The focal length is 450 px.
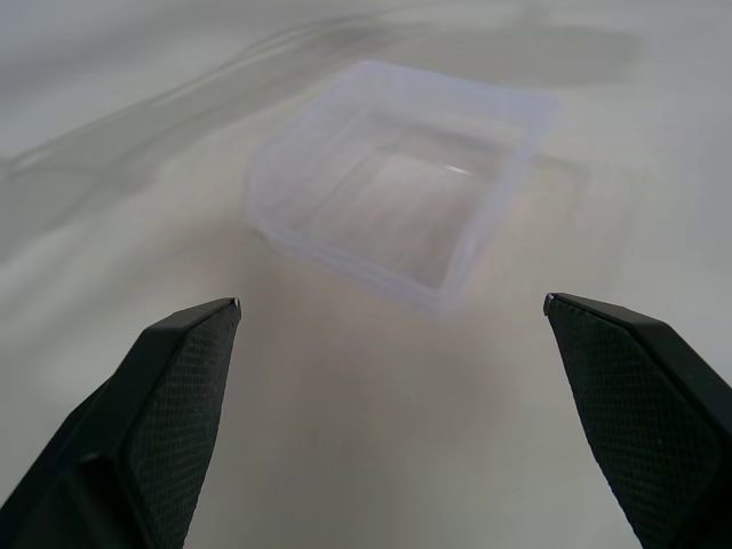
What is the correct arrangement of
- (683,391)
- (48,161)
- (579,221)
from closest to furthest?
(683,391), (579,221), (48,161)

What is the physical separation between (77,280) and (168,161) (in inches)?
3.65

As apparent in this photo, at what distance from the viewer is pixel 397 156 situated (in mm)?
254

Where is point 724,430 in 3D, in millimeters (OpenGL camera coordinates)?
(47, -20, -56)

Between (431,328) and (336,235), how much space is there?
0.077m

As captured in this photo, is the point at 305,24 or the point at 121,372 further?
the point at 305,24

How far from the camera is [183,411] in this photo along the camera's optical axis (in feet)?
0.233

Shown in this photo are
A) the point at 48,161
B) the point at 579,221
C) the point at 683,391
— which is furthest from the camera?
the point at 48,161

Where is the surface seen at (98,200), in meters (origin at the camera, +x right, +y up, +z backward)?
(-0.148, 0.040, -0.258)

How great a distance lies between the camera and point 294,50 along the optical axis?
0.348 meters

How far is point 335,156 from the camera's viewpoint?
260 mm

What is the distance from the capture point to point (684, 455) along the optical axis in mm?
61

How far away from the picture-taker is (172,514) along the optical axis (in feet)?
0.215

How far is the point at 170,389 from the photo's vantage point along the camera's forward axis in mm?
66

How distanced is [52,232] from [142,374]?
0.750ft

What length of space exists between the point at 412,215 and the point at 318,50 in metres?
0.193

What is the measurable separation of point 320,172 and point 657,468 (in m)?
0.215

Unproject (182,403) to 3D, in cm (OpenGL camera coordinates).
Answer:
(-2.7, -2.1, -7.1)

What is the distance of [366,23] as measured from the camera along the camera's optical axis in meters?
0.364

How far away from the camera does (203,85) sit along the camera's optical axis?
0.331 metres

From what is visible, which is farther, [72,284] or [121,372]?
[72,284]

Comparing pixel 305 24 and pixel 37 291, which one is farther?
pixel 305 24

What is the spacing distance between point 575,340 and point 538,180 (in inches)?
6.21
